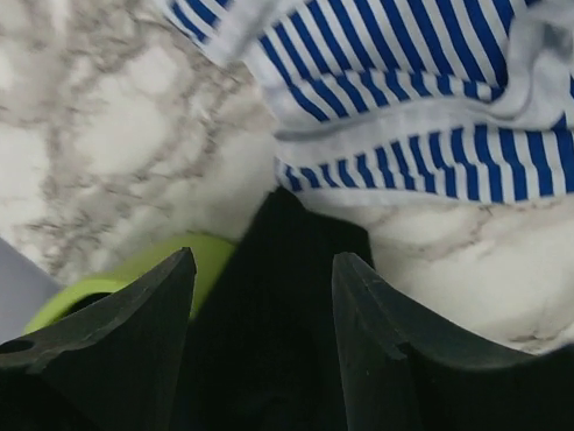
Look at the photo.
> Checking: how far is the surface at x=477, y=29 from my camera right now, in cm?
Roughly 17.3 cm.
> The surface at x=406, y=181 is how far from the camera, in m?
The surface at x=406, y=181 sits about 0.211 m away.
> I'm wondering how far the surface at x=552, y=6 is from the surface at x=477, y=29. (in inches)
1.0 in
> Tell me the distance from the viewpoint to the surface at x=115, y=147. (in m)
0.283 m from the camera.
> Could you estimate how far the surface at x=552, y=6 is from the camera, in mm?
Estimated at 155 mm.
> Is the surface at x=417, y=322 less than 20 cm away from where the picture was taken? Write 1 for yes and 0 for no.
1
